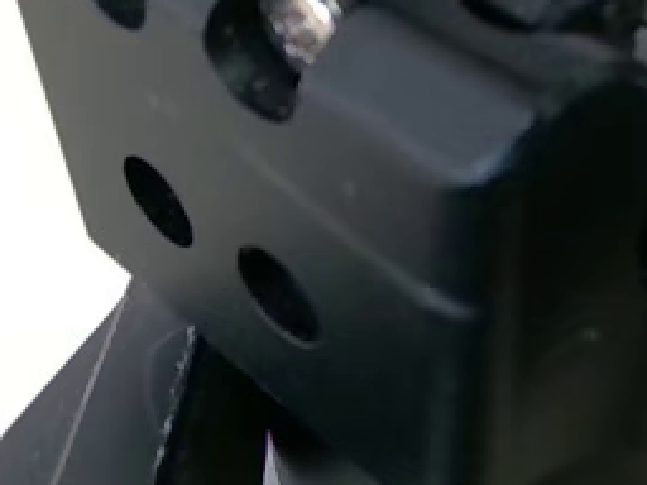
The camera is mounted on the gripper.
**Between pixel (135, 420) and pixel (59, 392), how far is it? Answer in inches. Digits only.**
0.3

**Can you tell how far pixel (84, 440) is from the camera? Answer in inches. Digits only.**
2.5

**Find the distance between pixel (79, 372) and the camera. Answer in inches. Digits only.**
2.7

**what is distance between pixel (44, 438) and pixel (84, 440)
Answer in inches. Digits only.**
0.1

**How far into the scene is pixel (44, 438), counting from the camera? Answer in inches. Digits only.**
2.5

